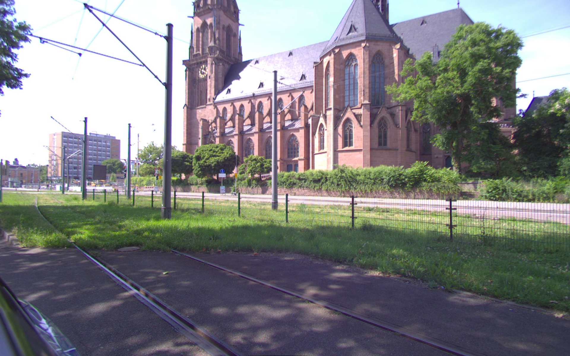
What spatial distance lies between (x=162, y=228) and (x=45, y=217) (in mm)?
7940

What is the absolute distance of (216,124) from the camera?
6398 cm

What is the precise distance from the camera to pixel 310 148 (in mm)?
45360

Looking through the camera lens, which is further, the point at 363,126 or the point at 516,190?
the point at 363,126

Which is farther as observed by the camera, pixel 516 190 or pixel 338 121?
pixel 338 121

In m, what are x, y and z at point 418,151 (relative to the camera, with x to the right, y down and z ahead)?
(19.41, -3.48, 41.80)

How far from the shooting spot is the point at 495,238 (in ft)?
22.2

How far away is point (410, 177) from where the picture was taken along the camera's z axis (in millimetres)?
28325

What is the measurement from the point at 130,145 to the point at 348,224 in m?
25.8

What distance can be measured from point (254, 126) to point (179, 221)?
49.1m

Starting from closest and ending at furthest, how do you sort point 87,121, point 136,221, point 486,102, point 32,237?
point 32,237, point 136,221, point 87,121, point 486,102

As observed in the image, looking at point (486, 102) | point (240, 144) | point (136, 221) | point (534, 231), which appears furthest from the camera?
point (240, 144)

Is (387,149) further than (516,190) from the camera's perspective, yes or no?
Yes

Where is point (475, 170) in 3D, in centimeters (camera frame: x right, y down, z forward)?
(1879, -59, 2856)

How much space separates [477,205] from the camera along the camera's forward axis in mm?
22265

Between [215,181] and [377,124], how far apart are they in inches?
1113

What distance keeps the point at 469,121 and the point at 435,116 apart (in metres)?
5.51

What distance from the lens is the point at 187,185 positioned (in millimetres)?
54562

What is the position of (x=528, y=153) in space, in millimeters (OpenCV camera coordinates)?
(25676, -2373, 30646)

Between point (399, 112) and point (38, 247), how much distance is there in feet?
130

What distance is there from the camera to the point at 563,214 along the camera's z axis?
16.9 m

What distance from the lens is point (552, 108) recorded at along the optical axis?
83.4 ft

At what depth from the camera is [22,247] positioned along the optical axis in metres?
7.07
